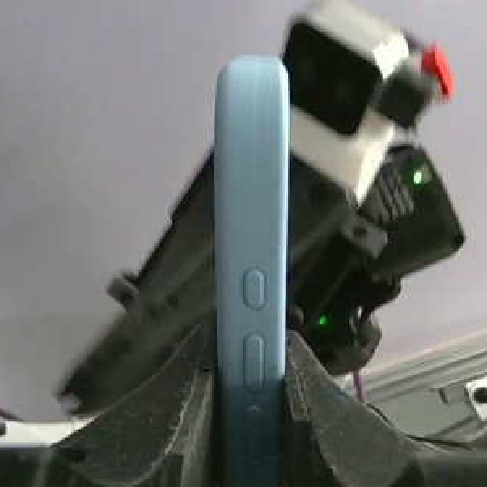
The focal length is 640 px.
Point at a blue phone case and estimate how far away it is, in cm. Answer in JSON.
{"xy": [253, 96], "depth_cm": 10.0}
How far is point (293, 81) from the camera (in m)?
0.253
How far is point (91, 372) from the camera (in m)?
0.198
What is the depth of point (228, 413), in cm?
11.1
